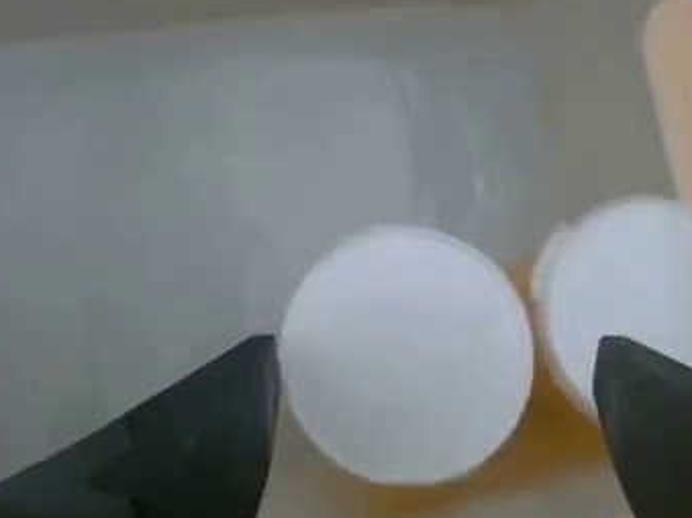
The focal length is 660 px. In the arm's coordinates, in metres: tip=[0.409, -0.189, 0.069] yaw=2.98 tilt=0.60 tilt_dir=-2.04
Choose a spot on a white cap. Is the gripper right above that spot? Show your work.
White cap: at (407, 335)
Going straight down, the gripper lands at: (411, 387)
Error right in the picture ≈ 0.000 m
Error up in the picture ≈ 0.009 m
Picture right, in the arm's axes = (cos(yaw), sin(yaw)) = (cos(2.98), sin(2.98)) = (-0.987, 0.161)
Picture up, in the arm's axes = (-sin(yaw), cos(yaw)) = (-0.161, -0.987)
Move = error right · picture right + error up · picture up = 0.000 · (-0.987, 0.161) + 0.009 · (-0.161, -0.987) = (-0.001, -0.009) m
Goal = tip + move = (0.409, -0.189) + (-0.001, -0.009) = (0.408, -0.198) m
Length of the move = √((-0.001)² + (-0.009)²) = 0.009 m
Lined up (within 0.02 m)? 0.009 < 0.02, so yes
